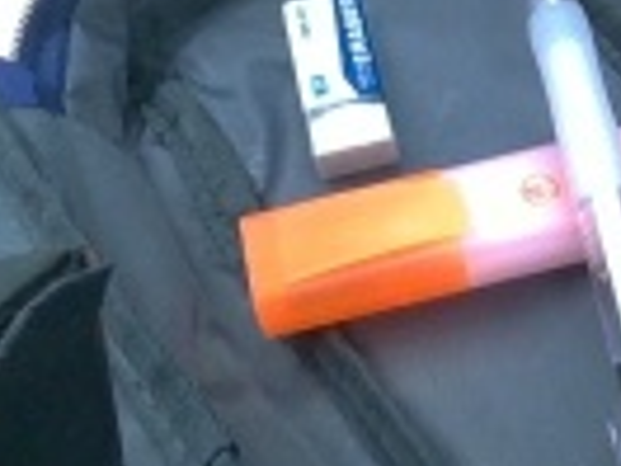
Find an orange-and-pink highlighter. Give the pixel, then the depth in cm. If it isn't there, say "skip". (552, 209), 19 cm
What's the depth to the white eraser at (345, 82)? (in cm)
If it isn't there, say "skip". 23
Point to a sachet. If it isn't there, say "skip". skip
